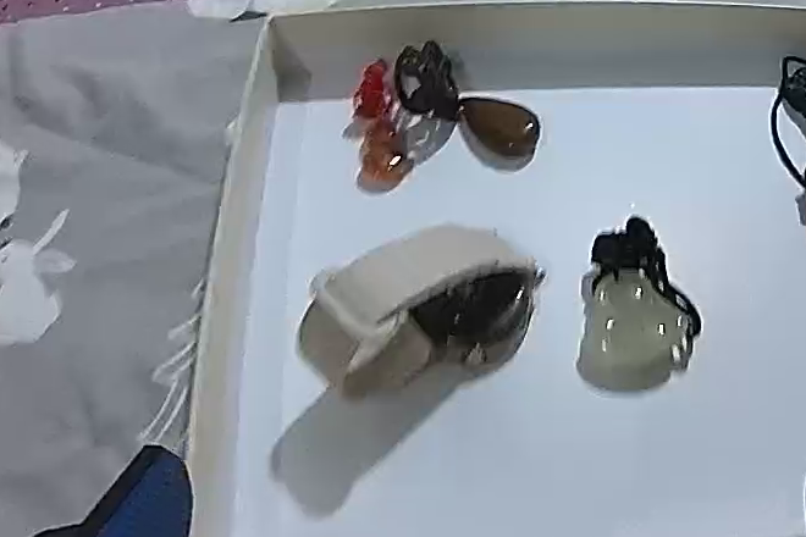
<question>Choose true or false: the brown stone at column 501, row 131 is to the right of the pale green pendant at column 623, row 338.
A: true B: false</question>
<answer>B</answer>
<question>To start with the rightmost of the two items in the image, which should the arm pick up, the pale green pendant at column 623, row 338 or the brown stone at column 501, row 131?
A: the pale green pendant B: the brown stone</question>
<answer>A</answer>
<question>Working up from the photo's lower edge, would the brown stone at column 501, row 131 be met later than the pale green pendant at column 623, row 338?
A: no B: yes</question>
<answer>B</answer>
